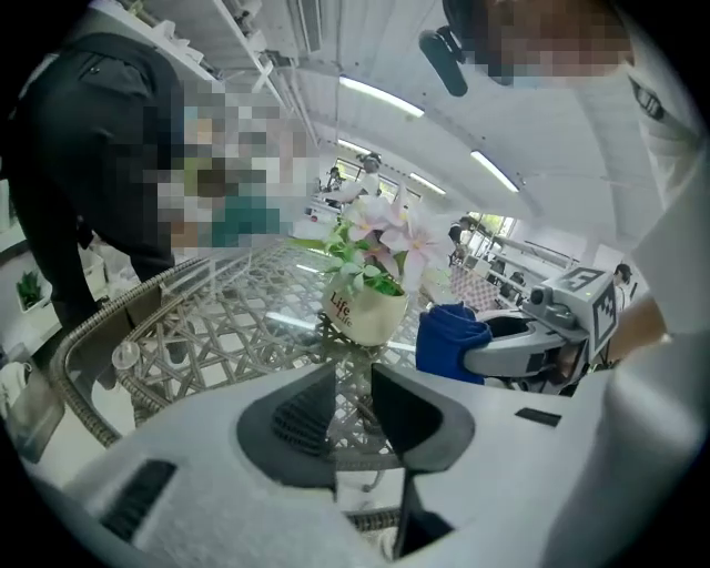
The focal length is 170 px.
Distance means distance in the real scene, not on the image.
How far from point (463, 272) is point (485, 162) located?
1.859m

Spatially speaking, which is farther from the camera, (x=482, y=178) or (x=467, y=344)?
(x=482, y=178)

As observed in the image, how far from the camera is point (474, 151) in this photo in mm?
1828

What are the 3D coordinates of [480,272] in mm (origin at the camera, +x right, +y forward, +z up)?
(2042, 2286, 158)

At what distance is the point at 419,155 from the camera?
136.33 inches

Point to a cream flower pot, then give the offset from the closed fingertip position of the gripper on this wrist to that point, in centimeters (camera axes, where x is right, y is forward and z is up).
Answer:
(364,315), offset (0.7, 11.5, 0.7)

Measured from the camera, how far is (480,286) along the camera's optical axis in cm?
212.3

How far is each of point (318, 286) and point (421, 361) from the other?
25.4 cm

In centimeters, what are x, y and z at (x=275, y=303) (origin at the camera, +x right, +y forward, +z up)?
(-12.7, 25.6, -3.5)

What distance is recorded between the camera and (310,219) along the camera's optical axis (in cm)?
172.8

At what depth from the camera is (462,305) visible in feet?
0.492

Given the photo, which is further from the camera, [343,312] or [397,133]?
[397,133]

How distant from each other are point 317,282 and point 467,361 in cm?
30.7

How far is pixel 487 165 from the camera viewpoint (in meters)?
1.936

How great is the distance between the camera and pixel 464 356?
122mm

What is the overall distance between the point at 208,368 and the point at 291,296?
0.175 metres

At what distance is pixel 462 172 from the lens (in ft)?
10.410
